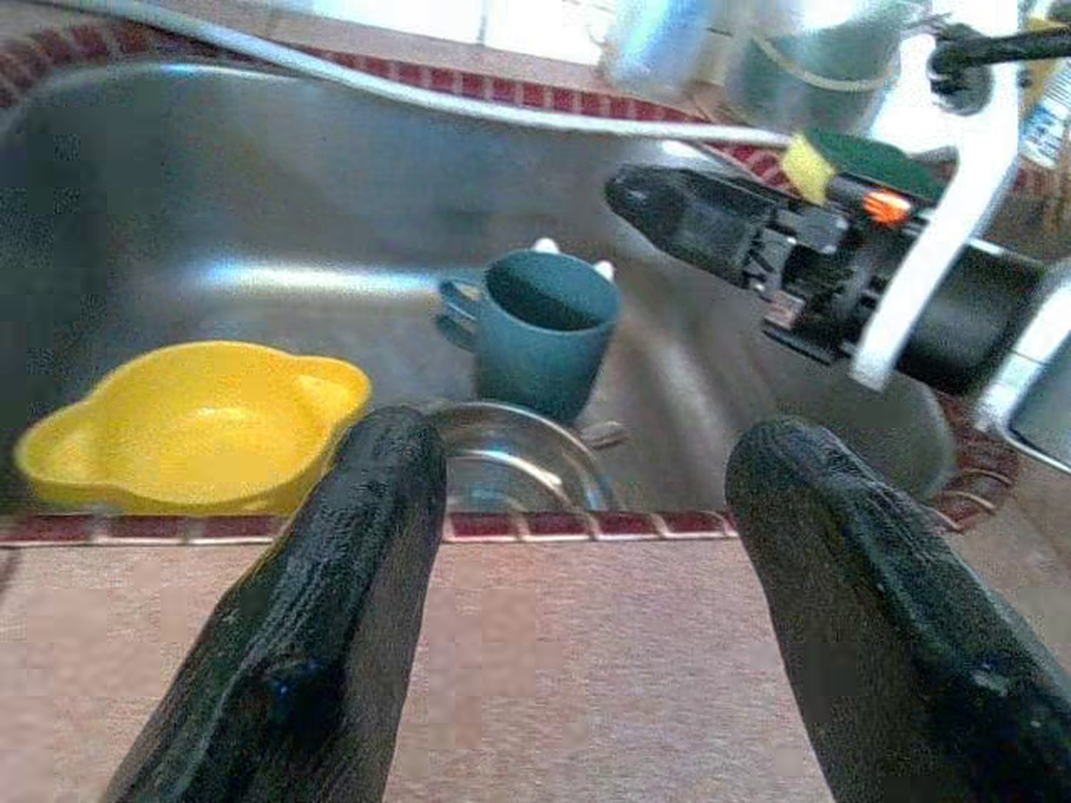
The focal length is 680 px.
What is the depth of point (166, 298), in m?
0.402
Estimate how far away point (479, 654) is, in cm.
14.7
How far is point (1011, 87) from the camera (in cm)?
17.6
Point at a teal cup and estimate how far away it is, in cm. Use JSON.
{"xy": [544, 358], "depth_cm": 36.1}
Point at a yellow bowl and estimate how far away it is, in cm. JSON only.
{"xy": [213, 427], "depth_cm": 31.2}
